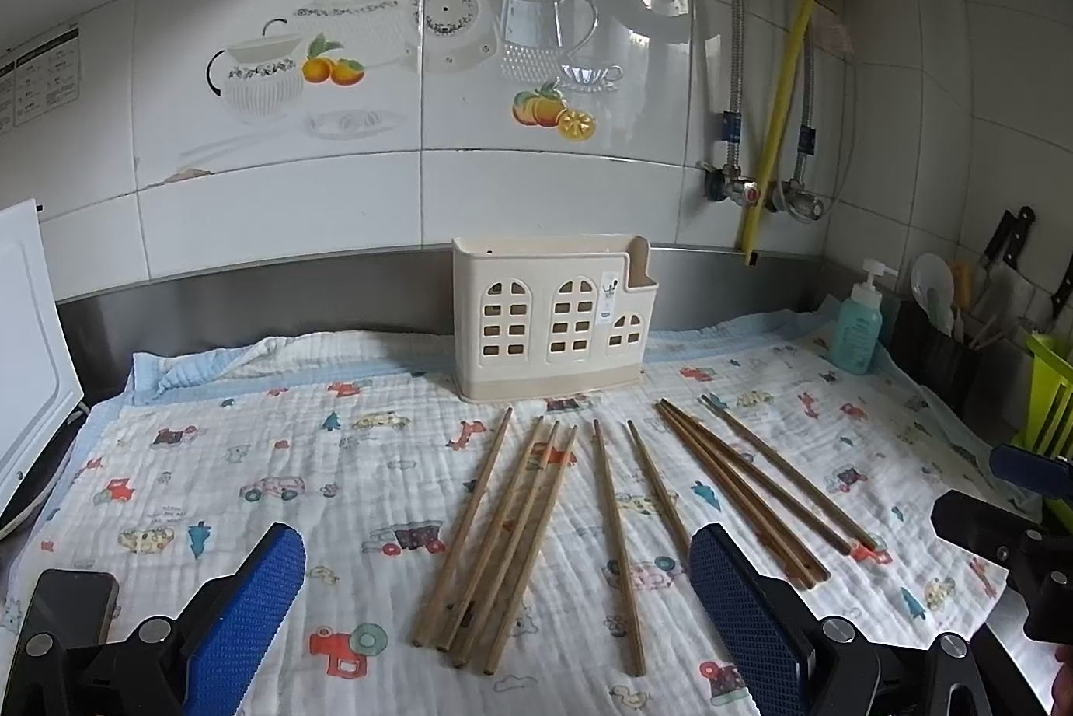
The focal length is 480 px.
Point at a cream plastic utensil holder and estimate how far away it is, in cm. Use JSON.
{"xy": [554, 319], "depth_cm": 42.0}
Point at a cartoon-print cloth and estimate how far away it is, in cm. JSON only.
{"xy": [305, 480], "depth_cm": 34.3}
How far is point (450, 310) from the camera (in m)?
0.535
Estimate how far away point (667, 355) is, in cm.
54.7
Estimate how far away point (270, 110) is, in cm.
39.6
